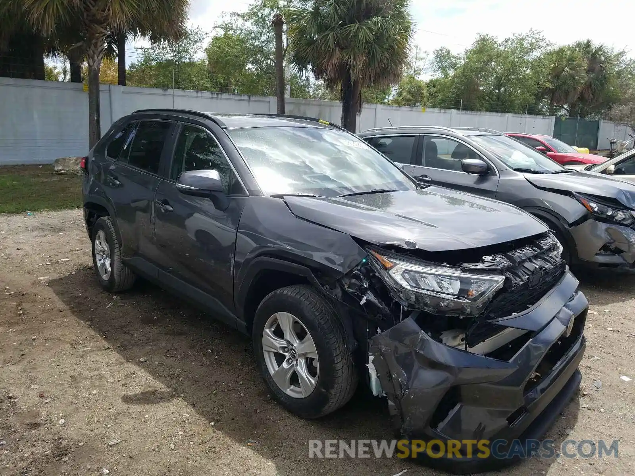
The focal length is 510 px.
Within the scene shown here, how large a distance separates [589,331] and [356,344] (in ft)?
9.10

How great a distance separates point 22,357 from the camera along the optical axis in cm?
369

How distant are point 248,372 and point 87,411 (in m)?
1.02

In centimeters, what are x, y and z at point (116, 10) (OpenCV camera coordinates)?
(-445, -504, 1129)

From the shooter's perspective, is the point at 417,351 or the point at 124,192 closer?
the point at 417,351

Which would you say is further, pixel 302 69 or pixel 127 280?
pixel 302 69

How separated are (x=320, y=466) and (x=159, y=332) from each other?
2084 mm

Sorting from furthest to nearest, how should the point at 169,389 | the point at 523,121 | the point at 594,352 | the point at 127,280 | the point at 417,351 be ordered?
the point at 523,121
the point at 127,280
the point at 594,352
the point at 169,389
the point at 417,351

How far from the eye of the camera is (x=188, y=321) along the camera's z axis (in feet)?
14.4

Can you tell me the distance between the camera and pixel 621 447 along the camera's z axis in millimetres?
2756

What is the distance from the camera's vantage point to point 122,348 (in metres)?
3.87

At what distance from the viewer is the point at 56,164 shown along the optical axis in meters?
13.3

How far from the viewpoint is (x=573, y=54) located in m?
30.7

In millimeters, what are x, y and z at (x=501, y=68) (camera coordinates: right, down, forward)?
(10046, -9244, 27875)

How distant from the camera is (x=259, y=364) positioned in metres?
3.14

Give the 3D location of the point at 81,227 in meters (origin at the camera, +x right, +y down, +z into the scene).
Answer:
(-3.55, -0.15, 7.69)

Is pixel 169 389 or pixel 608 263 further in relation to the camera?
pixel 608 263

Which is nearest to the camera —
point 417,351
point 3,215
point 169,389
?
point 417,351

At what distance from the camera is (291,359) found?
9.54ft

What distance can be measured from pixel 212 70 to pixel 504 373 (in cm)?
2266

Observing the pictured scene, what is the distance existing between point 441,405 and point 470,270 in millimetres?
632

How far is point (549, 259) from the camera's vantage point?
113 inches

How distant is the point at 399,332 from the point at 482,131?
16.8ft
